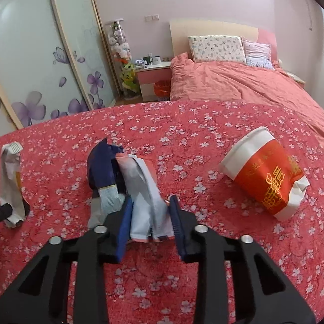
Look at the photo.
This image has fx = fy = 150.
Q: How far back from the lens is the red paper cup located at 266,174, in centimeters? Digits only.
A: 10.7
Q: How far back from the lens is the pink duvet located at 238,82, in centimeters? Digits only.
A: 98.7
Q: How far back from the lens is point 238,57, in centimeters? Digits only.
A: 130.5
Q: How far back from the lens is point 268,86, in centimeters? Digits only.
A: 94.3
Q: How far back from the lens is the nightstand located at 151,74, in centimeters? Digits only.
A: 155.7
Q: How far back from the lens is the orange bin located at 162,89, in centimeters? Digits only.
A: 152.9
